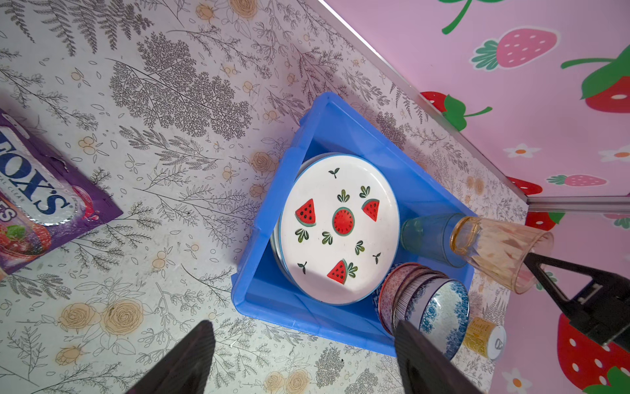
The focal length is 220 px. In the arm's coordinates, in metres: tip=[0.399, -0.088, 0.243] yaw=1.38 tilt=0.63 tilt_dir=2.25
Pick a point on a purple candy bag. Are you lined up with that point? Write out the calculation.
Purple candy bag: pixel (53, 206)
Where the gripper would land, going straight down: (244, 262)
Error right in the image ≈ -0.167 m
Error up in the image ≈ 0.054 m
Image right, in the arm's axes = (cos(yaw), sin(yaw)) = (cos(1.38), sin(1.38)) = (0.190, 0.982)
Image up, in the arm's axes = (-sin(yaw), cos(yaw)) = (-0.982, 0.190)
Move = error right * image right + error up * image up = -0.167 * (0.190, 0.982) + 0.054 * (-0.982, 0.190) = (-0.085, -0.154) m
New position = tip + move = (0.399, -0.088) + (-0.085, -0.154) = (0.314, -0.242) m
Distance to move = sqrt((-0.085)^2 + (-0.154)^2) = 0.176 m
Lined up (within 0.02 m)? 0.176 >= 0.02, so no
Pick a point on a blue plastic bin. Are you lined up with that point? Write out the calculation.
Blue plastic bin: pixel (333, 127)
Where the gripper would land, going straight down: (244, 262)
Error right in the image ≈ 0.122 m
Error up in the image ≈ 0.150 m
Image right, in the arm's axes = (cos(yaw), sin(yaw)) = (cos(1.38), sin(1.38)) = (0.190, 0.982)
Image up, in the arm's axes = (-sin(yaw), cos(yaw)) = (-0.982, 0.190)
Move = error right * image right + error up * image up = 0.122 * (0.190, 0.982) + 0.150 * (-0.982, 0.190) = (-0.124, 0.148) m
New position = tip + move = (0.399, -0.088) + (-0.124, 0.148) = (0.275, 0.060) m
Distance to move = sqrt((-0.124)^2 + 0.148^2) = 0.193 m
Lined up (within 0.02 m)? 0.193 >= 0.02, so no
